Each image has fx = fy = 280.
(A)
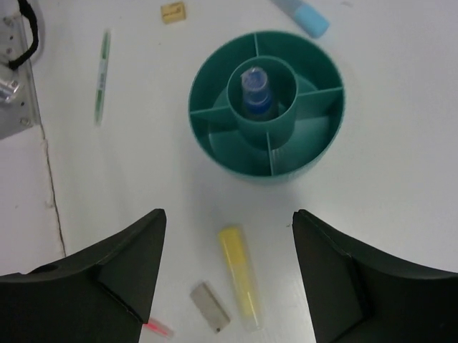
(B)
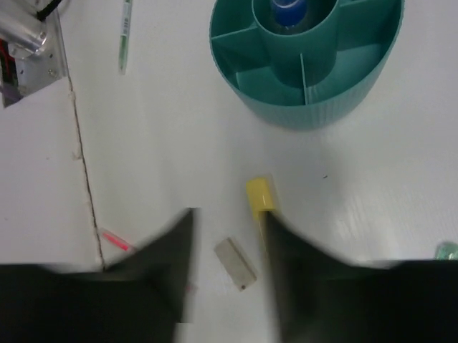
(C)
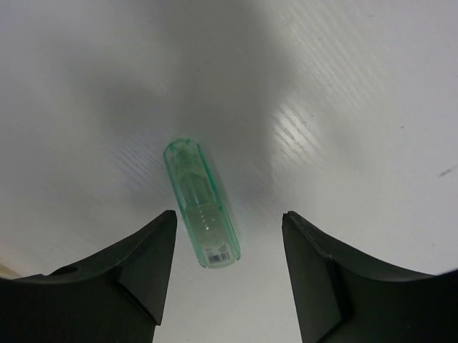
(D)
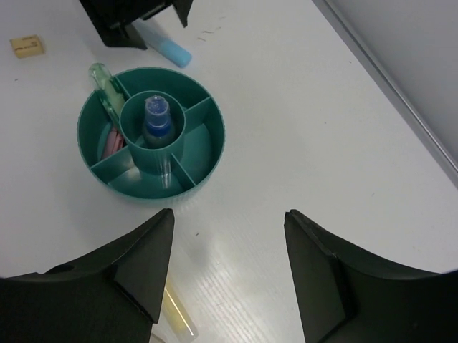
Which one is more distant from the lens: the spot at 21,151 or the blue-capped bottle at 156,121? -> The spot at 21,151
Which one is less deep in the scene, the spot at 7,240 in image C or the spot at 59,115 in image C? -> The spot at 59,115 in image C
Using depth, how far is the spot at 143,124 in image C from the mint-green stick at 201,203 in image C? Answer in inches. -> 2.1 inches
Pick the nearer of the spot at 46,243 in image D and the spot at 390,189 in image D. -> The spot at 46,243 in image D
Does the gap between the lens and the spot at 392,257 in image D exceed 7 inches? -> Yes
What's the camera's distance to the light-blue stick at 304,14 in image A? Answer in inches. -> 14.1 inches
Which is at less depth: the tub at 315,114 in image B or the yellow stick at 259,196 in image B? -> The tub
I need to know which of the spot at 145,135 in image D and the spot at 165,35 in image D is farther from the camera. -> The spot at 165,35 in image D
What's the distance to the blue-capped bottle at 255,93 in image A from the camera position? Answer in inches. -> 8.2 inches
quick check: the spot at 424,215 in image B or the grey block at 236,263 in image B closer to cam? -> The spot at 424,215 in image B
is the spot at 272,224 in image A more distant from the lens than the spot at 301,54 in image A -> Yes
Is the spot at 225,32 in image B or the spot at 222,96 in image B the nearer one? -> The spot at 225,32 in image B
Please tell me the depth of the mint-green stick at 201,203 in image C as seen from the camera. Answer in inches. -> 6.3 inches
